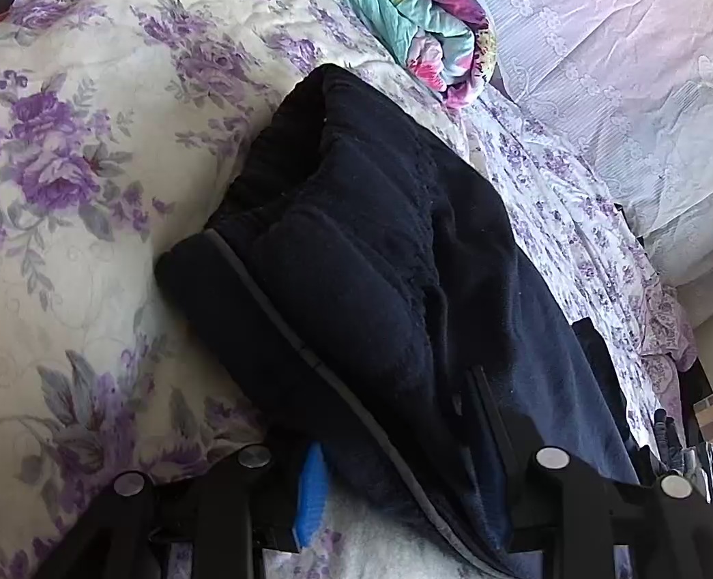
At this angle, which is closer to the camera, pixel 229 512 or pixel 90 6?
pixel 229 512

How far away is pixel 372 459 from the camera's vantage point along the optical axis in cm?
9.7

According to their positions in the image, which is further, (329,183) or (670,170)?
(670,170)

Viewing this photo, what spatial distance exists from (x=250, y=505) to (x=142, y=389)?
0.034 meters

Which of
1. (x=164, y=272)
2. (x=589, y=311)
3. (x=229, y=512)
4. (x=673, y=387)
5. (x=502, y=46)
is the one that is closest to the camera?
(x=229, y=512)

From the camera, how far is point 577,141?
0.782m

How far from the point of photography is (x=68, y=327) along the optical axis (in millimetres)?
69

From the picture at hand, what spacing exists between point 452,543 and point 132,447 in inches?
3.68

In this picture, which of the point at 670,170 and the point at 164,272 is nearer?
the point at 164,272

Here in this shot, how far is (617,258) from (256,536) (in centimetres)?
96.5

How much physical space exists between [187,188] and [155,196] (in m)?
0.012

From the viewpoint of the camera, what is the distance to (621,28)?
24.22 inches

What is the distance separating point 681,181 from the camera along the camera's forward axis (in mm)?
739

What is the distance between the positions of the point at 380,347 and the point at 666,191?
3.288 feet

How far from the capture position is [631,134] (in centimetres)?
72.9

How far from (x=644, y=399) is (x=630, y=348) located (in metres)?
0.150

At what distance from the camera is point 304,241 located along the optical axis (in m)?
0.095

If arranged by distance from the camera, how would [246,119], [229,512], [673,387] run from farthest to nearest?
1. [673,387]
2. [246,119]
3. [229,512]

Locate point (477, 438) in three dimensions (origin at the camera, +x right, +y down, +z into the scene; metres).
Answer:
(0.028, 0.035, 0.092)

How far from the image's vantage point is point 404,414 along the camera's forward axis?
0.098m

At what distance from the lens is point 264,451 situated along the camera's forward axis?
83 mm

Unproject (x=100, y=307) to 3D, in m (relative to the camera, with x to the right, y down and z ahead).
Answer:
(-0.054, 0.004, 0.077)

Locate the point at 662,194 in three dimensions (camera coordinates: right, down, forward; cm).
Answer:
(70.5, -21.9, 77.1)
